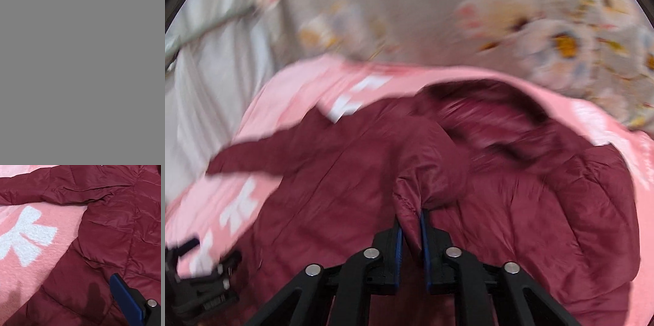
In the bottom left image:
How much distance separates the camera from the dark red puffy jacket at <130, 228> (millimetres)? Approx. 185 mm.
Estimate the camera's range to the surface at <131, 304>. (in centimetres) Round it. Approx. 8 cm.
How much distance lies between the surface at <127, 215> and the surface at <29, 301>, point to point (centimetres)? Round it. Approx. 18 cm.
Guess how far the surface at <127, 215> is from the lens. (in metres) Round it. Approx. 0.20 m.
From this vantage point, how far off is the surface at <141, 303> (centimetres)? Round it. Approx. 8 cm.
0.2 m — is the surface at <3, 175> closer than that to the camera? No.
